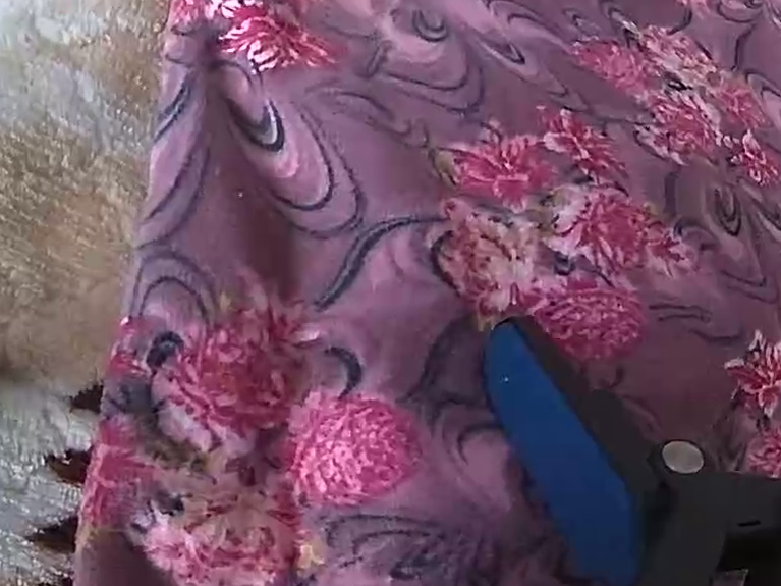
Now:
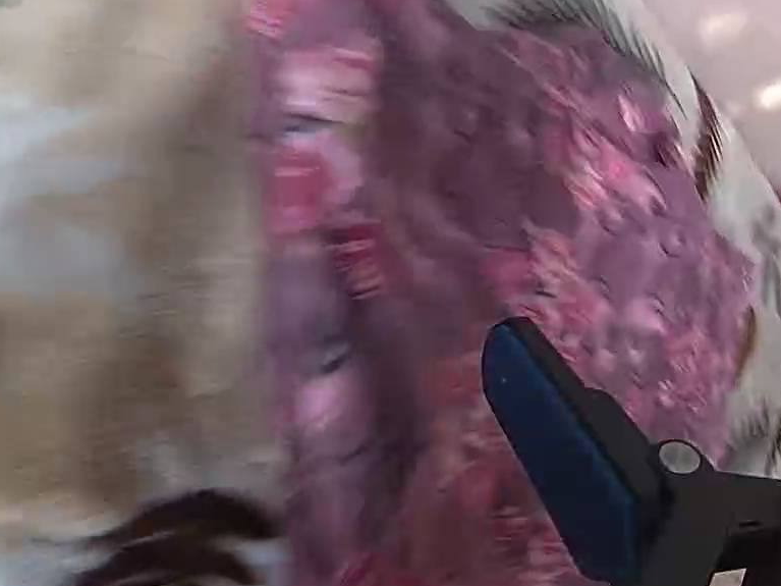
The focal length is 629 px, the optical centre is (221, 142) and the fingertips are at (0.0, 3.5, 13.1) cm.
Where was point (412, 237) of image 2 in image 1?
[469, 34]
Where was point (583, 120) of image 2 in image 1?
out of view
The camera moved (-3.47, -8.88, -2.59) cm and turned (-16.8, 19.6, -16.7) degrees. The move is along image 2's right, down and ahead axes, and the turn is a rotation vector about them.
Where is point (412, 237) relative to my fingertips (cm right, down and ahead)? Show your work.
In image 1: (469, 34)
Lens distortion: large, but it mostly cancels out here
Corrected for the turn = (469, 34) rotated by (16.8, -19.6, 16.7) degrees = (301, -105)
Parallax in y = -105 - 237 = -342 px
Pixels from centre = -105 - 142 = -247 px
Depth = (focal length · move down - pixels from centre · move ahead) / parallax = (629 · (-8.88) - (-247) · (-2.59)) / (-342) = (-5585.52 - 639.73) / (-342) = -6225.25 / (-342) = 18.2 cm
Right of the camera ≈ 5.8 cm
Down from the camera ≈ 2.9 cm
Offset = (right, down, depth) - fingertips = (5.8, 2.9, 18.2) - (0.0, 3.5, 13.1) = (5.8, -0.6, 5.1) cm
Between the fingers? no
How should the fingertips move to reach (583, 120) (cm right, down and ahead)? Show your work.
In image 1: out of view, so can't triangulate
Depth ≈ 24.2 cm
Right of the camera ≈ 15.8 cm
Down from the camera ≈ -1.0 cm
Offset = (right, down, depth) - fingertips = (15.8, -1.0, 24.2) - (0.0, 3.5, 13.1) = (15.8, -4.5, 11.1) cm
Between the fingers? no
